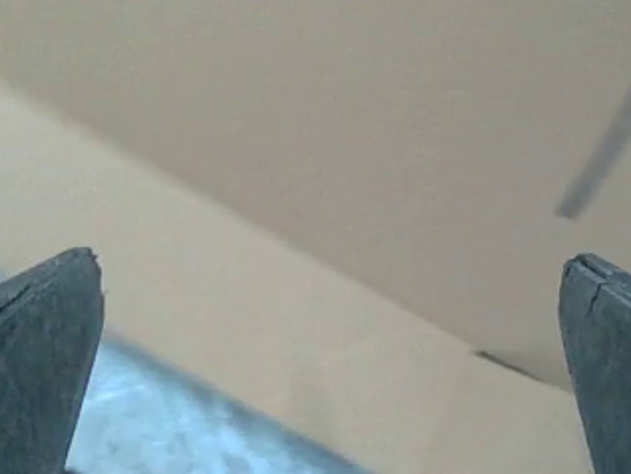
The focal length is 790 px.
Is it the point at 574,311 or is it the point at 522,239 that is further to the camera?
the point at 522,239

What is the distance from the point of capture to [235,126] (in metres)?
0.30

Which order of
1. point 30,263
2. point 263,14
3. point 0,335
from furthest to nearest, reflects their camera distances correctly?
1. point 263,14
2. point 30,263
3. point 0,335

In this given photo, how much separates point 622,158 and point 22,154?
0.24 metres

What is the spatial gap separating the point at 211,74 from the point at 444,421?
0.529 ft

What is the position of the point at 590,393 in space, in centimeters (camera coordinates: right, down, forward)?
(4.6, 2.6, 12.9)

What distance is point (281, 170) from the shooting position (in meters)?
0.30

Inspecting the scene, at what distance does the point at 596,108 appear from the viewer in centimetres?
33.4

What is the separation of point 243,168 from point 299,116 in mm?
30

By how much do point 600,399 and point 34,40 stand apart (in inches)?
9.46

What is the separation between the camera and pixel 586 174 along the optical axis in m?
0.33

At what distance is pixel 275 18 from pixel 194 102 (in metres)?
0.05

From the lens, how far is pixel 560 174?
12.93 inches

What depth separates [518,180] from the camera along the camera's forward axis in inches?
12.75

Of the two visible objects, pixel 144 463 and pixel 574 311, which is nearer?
pixel 574 311

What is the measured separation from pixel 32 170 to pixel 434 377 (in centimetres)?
16.9

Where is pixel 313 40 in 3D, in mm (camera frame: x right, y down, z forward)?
(-1, -79, 310)

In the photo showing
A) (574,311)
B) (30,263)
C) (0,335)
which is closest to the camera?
(0,335)

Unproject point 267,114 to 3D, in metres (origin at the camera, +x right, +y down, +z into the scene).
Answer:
(-0.018, -0.048, 0.303)

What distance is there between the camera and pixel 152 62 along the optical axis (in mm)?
295

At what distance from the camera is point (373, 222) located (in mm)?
308

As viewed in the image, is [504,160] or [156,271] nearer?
[156,271]

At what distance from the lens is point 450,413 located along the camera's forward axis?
12.13 inches
